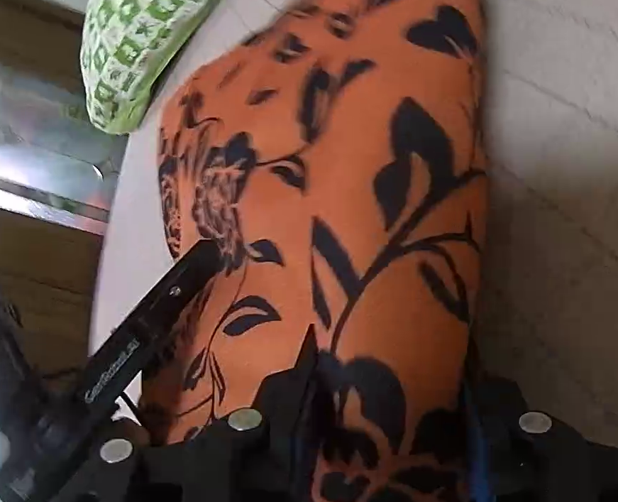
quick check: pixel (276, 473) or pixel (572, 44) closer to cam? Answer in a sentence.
Of pixel (276, 473) and pixel (572, 44), the camera is closer to pixel (276, 473).

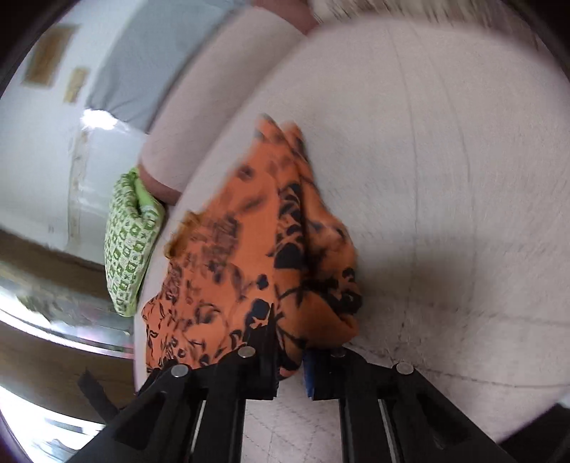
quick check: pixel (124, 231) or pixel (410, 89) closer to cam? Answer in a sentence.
Of pixel (124, 231) and pixel (410, 89), the camera is closer to pixel (410, 89).

